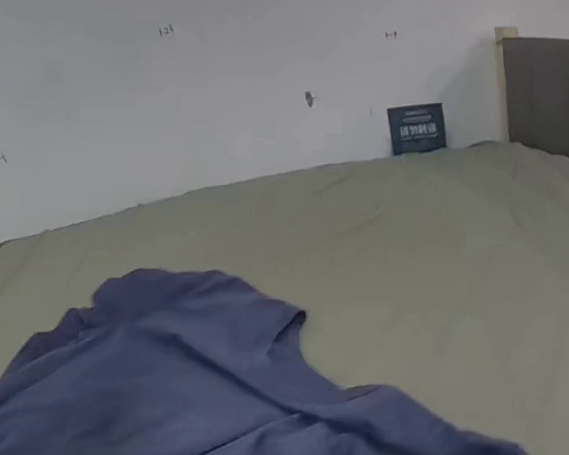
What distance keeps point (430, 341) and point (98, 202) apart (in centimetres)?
111.6

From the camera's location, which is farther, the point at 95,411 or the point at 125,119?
the point at 125,119

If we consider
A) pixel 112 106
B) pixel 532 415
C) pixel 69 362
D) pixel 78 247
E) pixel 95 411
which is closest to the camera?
pixel 532 415

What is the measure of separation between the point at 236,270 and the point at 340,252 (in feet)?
0.533

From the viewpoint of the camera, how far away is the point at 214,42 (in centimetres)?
110.9

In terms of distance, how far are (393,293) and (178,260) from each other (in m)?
0.382

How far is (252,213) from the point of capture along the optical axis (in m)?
0.888

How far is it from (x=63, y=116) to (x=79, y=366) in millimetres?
962

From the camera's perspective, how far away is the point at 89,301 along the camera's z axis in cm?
63.2

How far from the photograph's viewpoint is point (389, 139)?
4.085 feet

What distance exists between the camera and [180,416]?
0.354m

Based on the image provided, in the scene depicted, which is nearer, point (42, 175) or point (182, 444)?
point (182, 444)

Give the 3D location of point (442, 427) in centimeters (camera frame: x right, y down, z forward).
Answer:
(13.0, 14.8, 28.9)

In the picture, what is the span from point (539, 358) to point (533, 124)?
83.6cm

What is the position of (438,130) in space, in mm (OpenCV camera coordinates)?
(475, -311, 1239)

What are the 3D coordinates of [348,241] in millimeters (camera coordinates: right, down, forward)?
(103, 21, 671)

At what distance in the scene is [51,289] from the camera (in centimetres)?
71.0

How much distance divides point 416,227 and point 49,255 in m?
0.822

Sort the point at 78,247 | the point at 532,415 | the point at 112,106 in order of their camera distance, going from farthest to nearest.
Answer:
the point at 112,106 > the point at 78,247 > the point at 532,415

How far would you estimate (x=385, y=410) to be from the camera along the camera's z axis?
314 millimetres

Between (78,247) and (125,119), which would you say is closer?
(78,247)

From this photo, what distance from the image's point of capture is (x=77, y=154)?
1.175 m

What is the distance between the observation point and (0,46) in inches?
40.31
